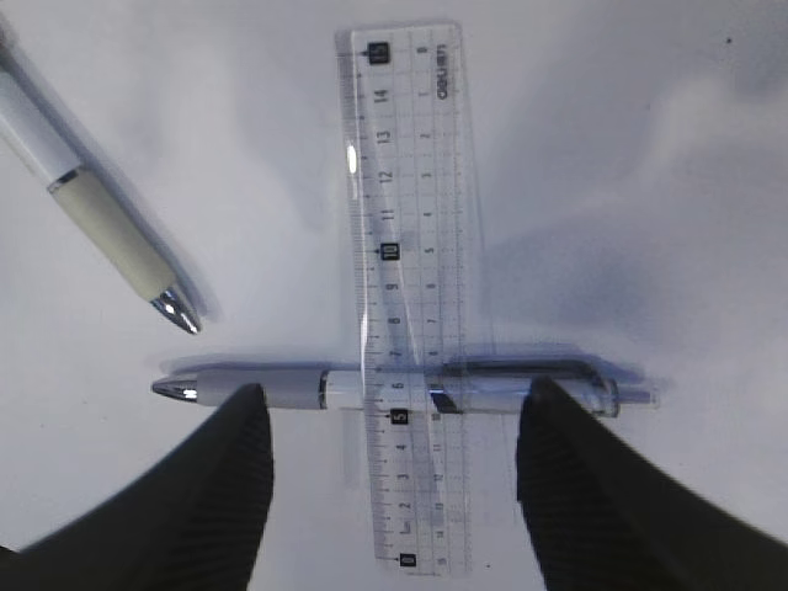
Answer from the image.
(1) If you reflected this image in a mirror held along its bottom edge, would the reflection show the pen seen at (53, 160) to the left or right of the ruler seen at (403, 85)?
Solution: Left.
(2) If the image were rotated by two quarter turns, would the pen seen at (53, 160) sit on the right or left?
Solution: Right.
